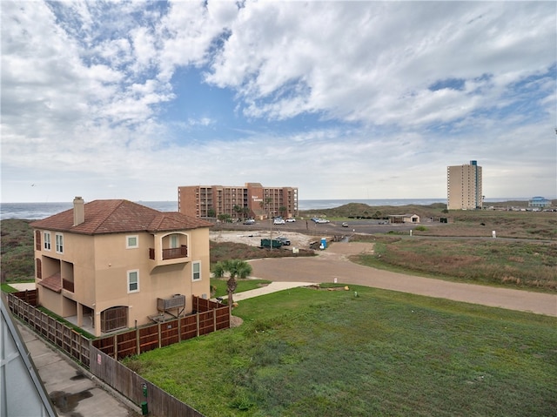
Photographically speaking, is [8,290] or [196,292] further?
[8,290]

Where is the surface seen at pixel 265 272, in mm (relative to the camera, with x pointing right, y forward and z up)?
(-1452, 39906, -7409)

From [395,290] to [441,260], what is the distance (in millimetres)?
13561

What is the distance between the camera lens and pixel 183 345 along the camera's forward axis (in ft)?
60.3

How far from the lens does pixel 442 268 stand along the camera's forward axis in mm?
39000

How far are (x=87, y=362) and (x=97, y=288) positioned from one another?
443 cm

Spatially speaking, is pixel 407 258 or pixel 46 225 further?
pixel 407 258

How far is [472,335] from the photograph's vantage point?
19484mm

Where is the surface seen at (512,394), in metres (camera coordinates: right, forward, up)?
(8.83, 13.10, -7.03)

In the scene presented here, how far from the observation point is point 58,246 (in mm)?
22969

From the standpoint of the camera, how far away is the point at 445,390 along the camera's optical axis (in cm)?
1346

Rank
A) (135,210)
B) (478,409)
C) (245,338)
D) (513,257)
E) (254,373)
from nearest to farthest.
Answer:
1. (478,409)
2. (254,373)
3. (245,338)
4. (135,210)
5. (513,257)

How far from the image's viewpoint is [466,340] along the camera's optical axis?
18.7m

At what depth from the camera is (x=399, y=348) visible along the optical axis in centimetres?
1747

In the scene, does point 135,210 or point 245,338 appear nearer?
point 245,338

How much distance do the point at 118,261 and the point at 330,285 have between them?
19711mm

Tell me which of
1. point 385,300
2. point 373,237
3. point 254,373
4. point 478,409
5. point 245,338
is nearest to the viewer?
point 478,409

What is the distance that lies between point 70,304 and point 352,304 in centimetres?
1993

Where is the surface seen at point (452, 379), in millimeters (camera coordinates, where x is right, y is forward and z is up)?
(7179, 14344, -7053)

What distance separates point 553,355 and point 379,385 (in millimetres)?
9657

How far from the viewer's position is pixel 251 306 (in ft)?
85.6

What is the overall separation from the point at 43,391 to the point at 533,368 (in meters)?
18.4

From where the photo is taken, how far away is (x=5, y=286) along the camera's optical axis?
105 feet
